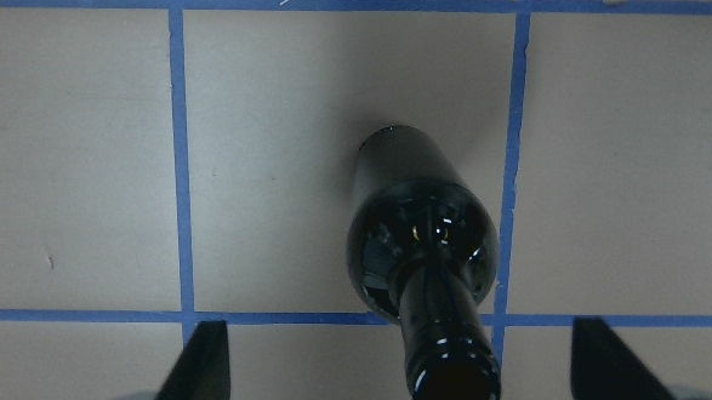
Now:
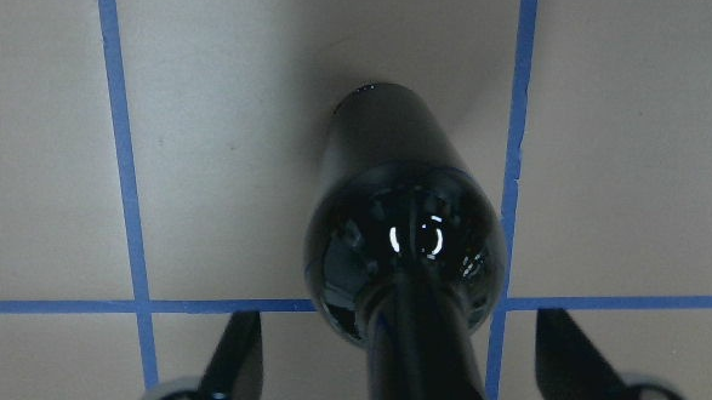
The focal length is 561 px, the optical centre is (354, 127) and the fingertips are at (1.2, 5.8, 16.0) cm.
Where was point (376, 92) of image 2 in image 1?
[395, 132]
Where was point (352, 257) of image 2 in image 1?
[383, 250]
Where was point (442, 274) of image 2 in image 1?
[452, 256]
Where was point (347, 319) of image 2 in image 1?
[382, 296]
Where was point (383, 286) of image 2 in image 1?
[408, 264]
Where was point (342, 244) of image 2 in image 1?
[376, 241]
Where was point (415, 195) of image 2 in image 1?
[431, 203]
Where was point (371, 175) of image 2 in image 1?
[396, 189]
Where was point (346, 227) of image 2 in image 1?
[378, 228]
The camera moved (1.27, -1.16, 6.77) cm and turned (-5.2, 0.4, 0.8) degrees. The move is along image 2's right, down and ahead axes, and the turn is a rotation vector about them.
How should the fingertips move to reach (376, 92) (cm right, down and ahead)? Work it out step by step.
Same point in image 1: (395, 132)
Lens distortion: small
With the camera's turn undone = (395, 132) rotated by (5.2, -0.4, -0.8) degrees = (391, 80)
Disparity in x = 391 - 376 = 15 px
Pixels from centre = 391 - 354 = 37 px
Depth = (focal length * move right - pixels from centre * move ahead) / disparity = (561 * 1.27 - 37 * 6.77) / 15 = (712.47 - 250.49) / 15 = 461.98 / 15 = 30.8 cm
Right of the camera = (x - centre x) * depth / focal length = (376 - 354) * 30.8 / 561 = 1.2 cm
Down from the camera = (y - centre y) * depth / focal length = (92 - 127) * 30.8 / 561 = -1.9 cm
From the fingertips = (right, down, depth) - fingertips = (1.2, -1.9, 30.8) - (1.2, 5.8, 16.0) = (0.0, -7.7, 14.8) cm
Between the fingers? no
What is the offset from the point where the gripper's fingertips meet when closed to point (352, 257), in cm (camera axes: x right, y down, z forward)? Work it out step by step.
Same point in image 1: (383, 250)
Lens distortion: small
With the camera's turn undone = (383, 250) rotated by (5.2, -0.4, -0.8) degrees = (380, 197)
Disparity in y = 197 - 257 = -60 px
Pixels from centre = 197 - 127 = 70 px
Depth = (focal length * move down - pixels from centre * move ahead) / disparity = (561 * (-1.16) - 70 * 6.77) / (-60) = (-650.76 - 473.9) / (-60) = -1124.66 / (-60) = 18.7 cm
Right of the camera = (x - centre x) * depth / focal length = (352 - 354) * 18.7 / 561 = -0.1 cm
Down from the camera = (y - centre y) * depth / focal length = (257 - 127) * 18.7 / 561 = 4.3 cm
From the fingertips = (right, down, depth) - fingertips = (-0.1, 4.3, 18.7) - (1.2, 5.8, 16.0) = (-1.3, -1.5, 2.7) cm
Between the fingers? no
